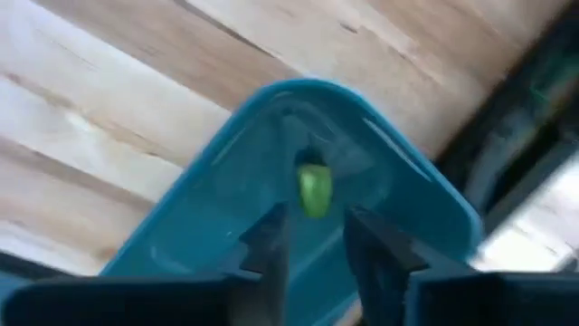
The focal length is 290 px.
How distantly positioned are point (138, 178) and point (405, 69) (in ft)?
0.64

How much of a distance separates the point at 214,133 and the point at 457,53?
0.17 metres

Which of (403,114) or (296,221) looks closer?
(403,114)

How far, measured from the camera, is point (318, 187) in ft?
0.63

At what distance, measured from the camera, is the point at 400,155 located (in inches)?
8.04

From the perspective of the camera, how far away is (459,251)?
0.512ft

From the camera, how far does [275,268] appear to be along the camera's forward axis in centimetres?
6.8

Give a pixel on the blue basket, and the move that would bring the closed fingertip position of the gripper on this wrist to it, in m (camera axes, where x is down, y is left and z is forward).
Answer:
(412, 204), offset (0.008, -0.067, 0.085)

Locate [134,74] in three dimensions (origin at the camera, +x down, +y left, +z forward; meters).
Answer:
(-0.054, 0.098, 0.177)

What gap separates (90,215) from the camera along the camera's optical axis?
21.5cm

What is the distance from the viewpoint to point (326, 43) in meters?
0.18

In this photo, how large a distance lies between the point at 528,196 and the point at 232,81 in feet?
0.74

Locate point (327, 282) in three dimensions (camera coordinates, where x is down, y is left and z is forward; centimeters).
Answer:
(9.4, -2.6, 23.3)

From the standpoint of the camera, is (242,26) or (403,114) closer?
(242,26)

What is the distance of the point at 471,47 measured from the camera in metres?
0.19

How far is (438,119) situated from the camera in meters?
0.21

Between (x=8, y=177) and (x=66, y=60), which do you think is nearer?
(x=66, y=60)

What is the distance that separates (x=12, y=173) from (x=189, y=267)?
137 millimetres
